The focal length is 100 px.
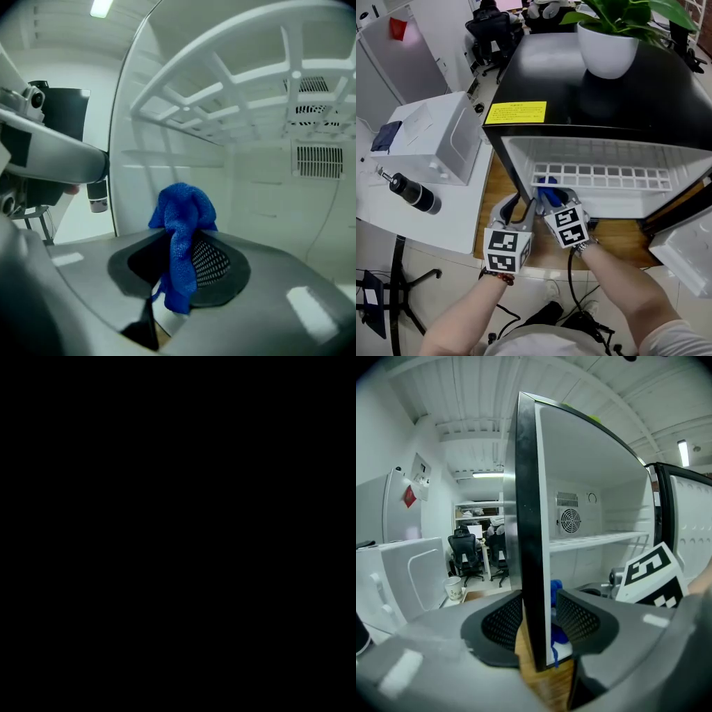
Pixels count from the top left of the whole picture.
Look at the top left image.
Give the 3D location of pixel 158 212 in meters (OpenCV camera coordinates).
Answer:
(-0.019, 0.033, 0.099)

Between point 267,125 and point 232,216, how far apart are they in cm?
19.6

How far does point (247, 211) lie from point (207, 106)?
0.21m

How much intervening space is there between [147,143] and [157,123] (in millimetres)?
24

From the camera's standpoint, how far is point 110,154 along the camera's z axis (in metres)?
0.07

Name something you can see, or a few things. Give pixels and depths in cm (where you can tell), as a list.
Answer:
- blue cloth (181, 216): 9.0 cm
- white shelf rack (249, 91): 14.9 cm
- vented back wall (315, 160)

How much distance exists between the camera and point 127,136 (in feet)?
0.26

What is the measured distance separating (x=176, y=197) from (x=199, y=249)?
0.05 meters

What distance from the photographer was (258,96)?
5.52 inches

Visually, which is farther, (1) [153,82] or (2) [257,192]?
(2) [257,192]

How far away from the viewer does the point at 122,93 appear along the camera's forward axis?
0.227 ft

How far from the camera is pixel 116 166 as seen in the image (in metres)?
0.08

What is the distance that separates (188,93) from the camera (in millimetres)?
117

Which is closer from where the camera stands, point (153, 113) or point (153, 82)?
point (153, 82)

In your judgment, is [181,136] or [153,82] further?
[181,136]

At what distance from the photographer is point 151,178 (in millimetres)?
96

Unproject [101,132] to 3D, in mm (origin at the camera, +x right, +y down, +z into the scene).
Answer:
(-578, -336, 655)

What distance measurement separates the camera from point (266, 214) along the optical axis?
15.4 cm
